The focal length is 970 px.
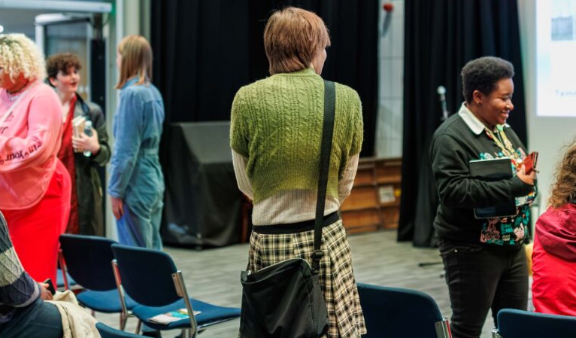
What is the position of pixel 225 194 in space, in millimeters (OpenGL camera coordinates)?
(-521, -212, -8086)

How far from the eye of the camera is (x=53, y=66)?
17.2ft

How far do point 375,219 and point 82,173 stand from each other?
4.25 metres

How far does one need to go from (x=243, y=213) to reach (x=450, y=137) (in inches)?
199

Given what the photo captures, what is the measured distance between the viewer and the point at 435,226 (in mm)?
3474

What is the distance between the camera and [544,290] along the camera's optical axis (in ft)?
9.31

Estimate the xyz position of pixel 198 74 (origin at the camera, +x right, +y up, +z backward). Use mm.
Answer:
(-791, 835, -8543)

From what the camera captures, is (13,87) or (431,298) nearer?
(431,298)

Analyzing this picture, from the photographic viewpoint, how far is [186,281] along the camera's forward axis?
6.68 metres

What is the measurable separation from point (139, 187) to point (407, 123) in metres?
3.95

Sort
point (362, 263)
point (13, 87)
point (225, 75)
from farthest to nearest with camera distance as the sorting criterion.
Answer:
point (225, 75)
point (362, 263)
point (13, 87)

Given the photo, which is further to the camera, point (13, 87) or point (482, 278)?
point (13, 87)

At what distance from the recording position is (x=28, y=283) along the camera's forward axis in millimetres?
3311

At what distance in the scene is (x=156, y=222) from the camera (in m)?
5.05

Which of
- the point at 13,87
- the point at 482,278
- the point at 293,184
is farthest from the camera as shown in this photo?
the point at 13,87

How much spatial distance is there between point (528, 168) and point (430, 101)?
509 centimetres

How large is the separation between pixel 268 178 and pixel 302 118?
0.64ft

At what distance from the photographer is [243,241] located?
8248 mm

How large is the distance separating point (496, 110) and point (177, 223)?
5.15m

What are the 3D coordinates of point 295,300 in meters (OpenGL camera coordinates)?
(0.02, -0.36, -2.63)

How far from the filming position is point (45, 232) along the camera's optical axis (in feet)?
13.9

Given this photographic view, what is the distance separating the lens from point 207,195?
7.97 metres
